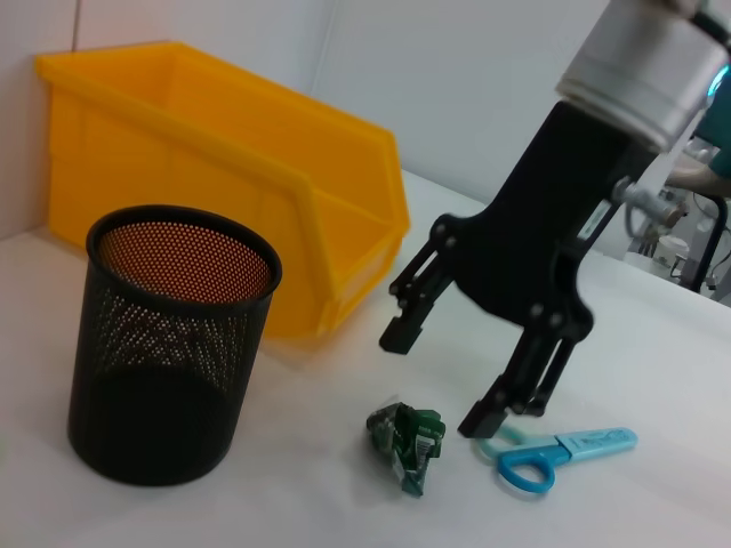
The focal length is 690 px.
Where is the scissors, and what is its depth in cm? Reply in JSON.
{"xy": [544, 453], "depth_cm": 41.1}
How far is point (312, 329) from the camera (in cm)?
41.1
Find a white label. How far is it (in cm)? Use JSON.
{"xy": [605, 206], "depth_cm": 29.2}
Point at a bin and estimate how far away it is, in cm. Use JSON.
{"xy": [158, 122], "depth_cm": 39.1}
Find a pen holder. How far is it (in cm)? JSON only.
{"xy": [184, 280], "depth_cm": 34.8}
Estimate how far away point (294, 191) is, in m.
0.38
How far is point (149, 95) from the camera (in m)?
0.50
